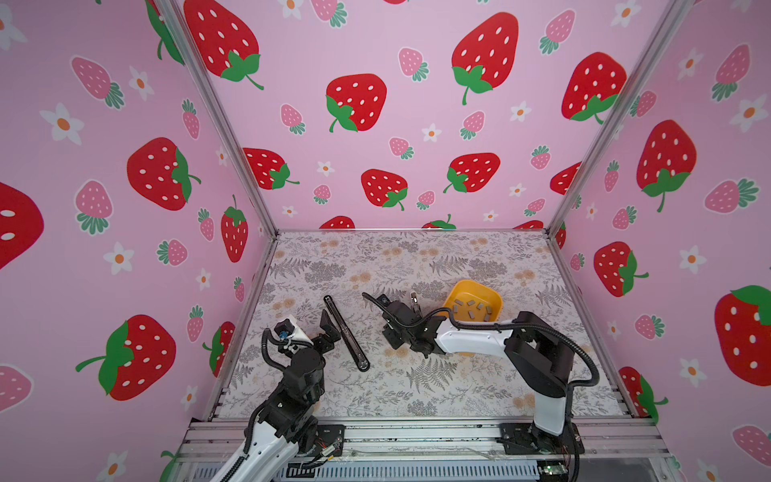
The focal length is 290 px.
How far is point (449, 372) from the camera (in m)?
0.87
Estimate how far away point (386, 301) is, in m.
0.80
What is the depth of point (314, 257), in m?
1.15
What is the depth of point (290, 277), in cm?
109.4
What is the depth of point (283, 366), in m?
0.57
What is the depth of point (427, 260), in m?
1.14
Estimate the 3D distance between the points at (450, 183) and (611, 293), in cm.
64.5
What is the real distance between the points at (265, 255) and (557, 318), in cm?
113.3
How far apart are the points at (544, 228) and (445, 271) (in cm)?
52.4
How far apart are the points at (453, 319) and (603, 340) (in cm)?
67.4
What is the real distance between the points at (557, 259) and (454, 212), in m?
0.46
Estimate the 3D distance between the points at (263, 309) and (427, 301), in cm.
56.4
